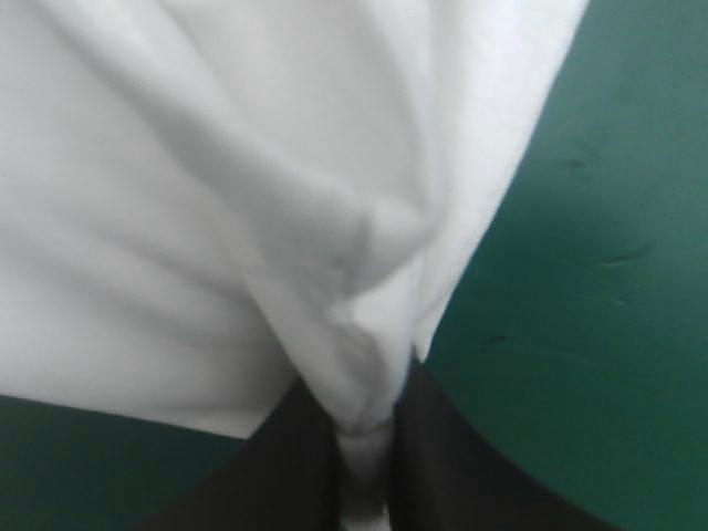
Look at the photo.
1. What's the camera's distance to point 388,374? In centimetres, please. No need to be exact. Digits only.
10
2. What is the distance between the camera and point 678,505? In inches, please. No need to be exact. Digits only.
5
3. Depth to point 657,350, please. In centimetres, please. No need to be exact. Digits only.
11
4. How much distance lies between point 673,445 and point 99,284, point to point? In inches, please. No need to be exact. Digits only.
5
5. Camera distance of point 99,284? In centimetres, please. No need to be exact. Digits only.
11
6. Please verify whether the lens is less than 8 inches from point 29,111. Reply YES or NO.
YES
